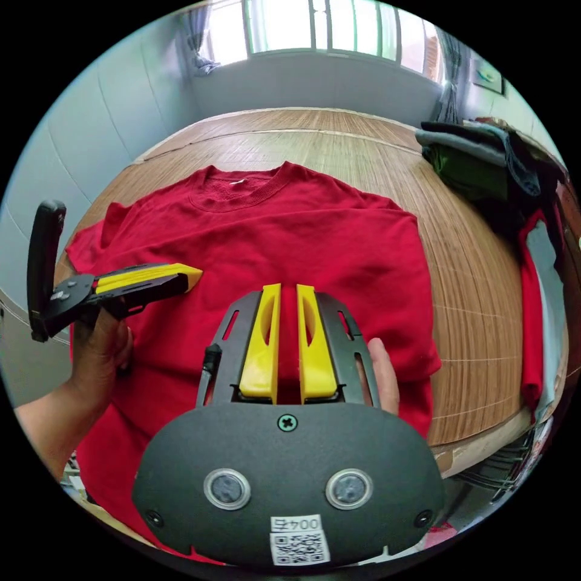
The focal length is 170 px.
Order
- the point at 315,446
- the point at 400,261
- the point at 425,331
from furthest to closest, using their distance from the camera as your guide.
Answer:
the point at 400,261 → the point at 425,331 → the point at 315,446

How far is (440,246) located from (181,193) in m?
0.476

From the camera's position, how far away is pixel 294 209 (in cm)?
21.5

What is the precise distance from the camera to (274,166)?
0.294m

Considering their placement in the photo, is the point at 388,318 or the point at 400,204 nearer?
the point at 388,318

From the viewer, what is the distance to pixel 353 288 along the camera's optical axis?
150mm

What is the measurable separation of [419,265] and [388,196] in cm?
18.8

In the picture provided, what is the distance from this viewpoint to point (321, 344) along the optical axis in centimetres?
7.8

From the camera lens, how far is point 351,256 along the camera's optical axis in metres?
0.164

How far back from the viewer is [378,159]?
31.2 centimetres

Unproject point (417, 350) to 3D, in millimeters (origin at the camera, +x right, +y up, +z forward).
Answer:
(98, -43, 107)

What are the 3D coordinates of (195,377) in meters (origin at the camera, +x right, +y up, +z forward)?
(-0.090, -0.076, 0.130)

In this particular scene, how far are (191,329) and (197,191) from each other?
26.6 cm

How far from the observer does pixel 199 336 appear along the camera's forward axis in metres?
0.147

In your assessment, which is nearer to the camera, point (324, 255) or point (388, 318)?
point (388, 318)

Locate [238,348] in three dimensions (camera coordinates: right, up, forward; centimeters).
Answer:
(-2.5, -2.5, 7.4)

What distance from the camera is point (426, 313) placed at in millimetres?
117

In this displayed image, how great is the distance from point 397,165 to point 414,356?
460mm

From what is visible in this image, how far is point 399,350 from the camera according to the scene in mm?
115

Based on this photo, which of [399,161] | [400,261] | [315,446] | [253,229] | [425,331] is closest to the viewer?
[315,446]

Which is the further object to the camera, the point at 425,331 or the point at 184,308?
the point at 184,308

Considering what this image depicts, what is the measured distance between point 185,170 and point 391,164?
1.763 ft

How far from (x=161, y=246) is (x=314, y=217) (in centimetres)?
21.1
